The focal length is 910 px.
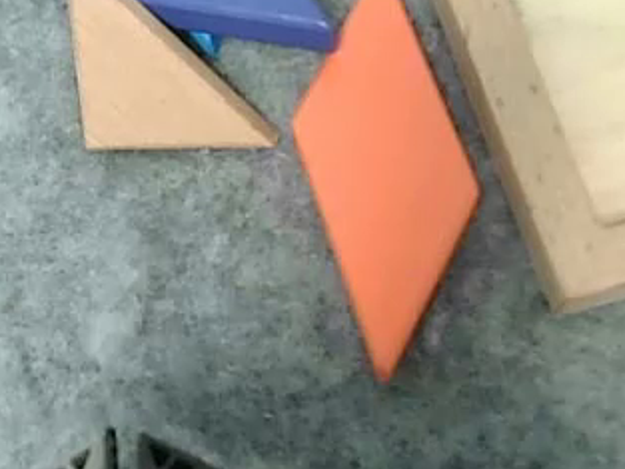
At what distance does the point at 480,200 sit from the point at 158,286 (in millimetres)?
53

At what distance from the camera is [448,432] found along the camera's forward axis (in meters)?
0.140

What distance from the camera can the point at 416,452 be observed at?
0.138 metres

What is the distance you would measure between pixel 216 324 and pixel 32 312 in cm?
3.1

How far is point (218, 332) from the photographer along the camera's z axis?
5.69 inches

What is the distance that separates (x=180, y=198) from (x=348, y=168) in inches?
1.11

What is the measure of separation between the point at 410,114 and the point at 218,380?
2.02 inches

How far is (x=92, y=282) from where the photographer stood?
0.147 metres

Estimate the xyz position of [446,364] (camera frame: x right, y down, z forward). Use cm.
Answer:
(2.0, 2.0, 14.1)

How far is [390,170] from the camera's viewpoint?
14.5 cm

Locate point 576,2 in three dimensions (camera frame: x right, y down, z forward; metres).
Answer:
(0.041, -0.036, 0.155)

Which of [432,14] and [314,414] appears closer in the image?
[314,414]

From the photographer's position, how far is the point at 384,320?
0.455 feet

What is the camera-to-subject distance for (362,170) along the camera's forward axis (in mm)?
147

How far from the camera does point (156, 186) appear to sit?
0.152 meters

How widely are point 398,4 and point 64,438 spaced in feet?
0.289

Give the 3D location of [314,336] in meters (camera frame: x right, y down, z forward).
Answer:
(0.000, 0.016, 0.145)

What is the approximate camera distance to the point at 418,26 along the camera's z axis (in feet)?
0.537

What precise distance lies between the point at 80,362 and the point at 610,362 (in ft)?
0.266

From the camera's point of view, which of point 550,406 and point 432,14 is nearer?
point 550,406
